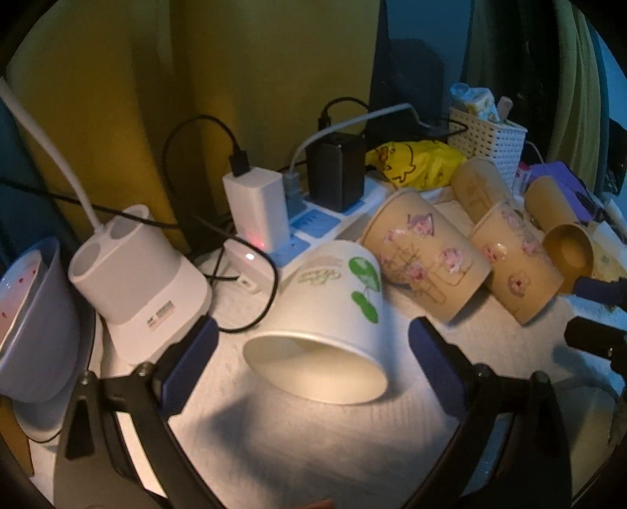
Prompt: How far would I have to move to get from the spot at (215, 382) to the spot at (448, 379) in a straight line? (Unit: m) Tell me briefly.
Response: Around 0.134 meters, point to point.

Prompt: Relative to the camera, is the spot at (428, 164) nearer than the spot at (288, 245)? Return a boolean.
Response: false

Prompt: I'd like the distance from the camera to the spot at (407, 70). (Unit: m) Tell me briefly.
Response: About 0.259 meters.

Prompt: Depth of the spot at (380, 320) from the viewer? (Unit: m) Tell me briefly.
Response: About 0.108 meters.

